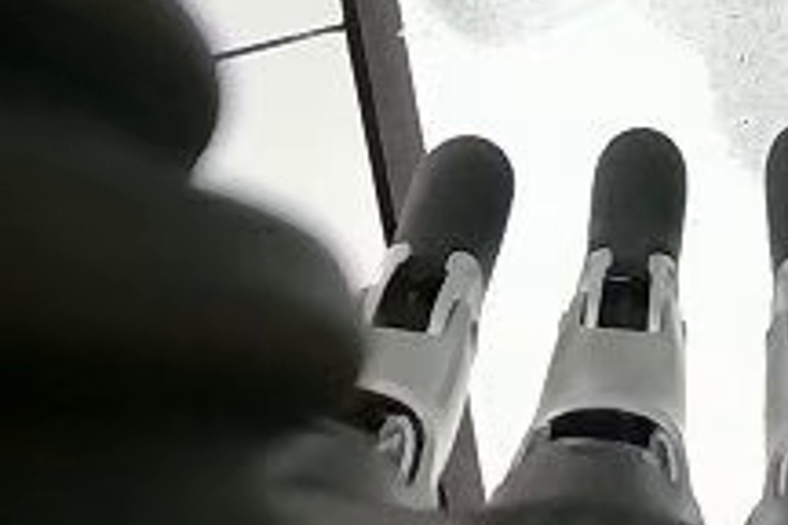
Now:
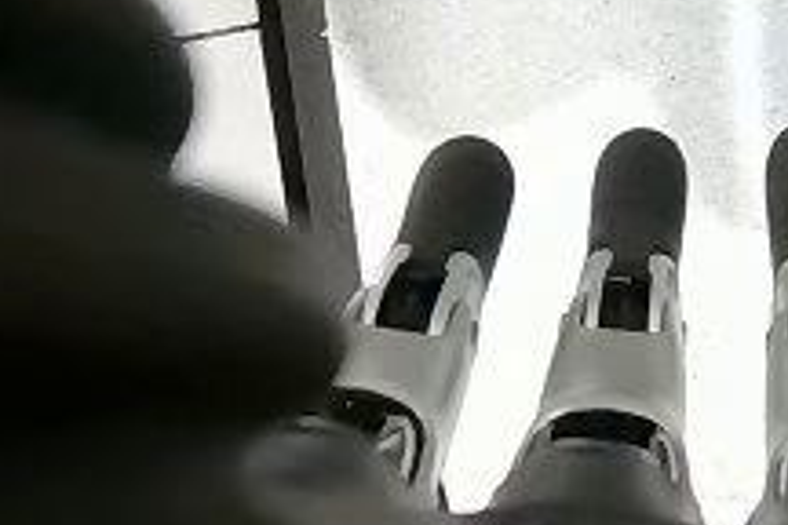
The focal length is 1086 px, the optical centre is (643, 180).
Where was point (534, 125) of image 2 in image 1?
[608, 111]
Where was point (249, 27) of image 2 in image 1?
[334, 29]
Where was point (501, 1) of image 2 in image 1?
out of view
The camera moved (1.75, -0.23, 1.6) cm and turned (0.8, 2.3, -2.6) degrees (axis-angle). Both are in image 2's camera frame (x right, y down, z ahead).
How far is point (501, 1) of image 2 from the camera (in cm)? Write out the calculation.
Match in image 1: out of view, so can't triangulate
Depth by eye ≈ 58.7 cm
